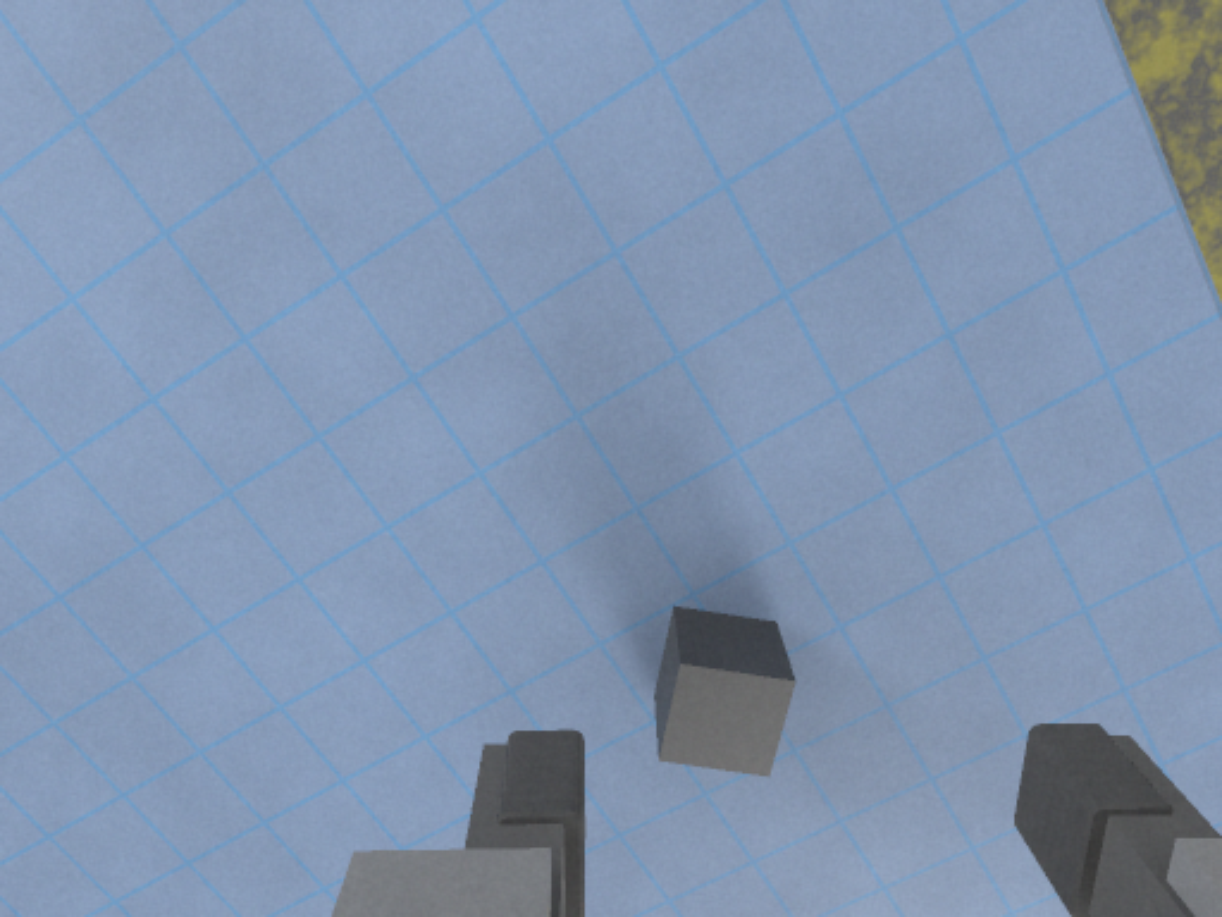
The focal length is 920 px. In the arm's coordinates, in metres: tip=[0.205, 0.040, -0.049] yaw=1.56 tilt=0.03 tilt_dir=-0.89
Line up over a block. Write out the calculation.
Block: at (721, 691)
Going straight down, the gripper lands at: (780, 700)
Gap right in the image ~ -0.010 m
Gap up in the image ~ 0.002 m
Image right, in the arm's axes = (cos(yaw), sin(yaw)) = (cos(1.56), sin(1.56)) = (0.011, 1.000)
Image up, in the arm's axes = (-sin(yaw), cos(yaw)) = (-1.000, 0.011)
Move = gap right * image right + gap up * image up = -0.010 * (0.011, 1.000) + 0.002 * (-1.000, 0.011) = (-0.002, -0.010) m
Target = tip + move = (0.205, 0.040) + (-0.002, -0.010) = (0.203, 0.030) m
Distance to move = sqrt((-0.002)**2 + (-0.010)**2) = 0.010 m
Lined up already (within 0.02 m)? 0.010 < 0.02, so yes
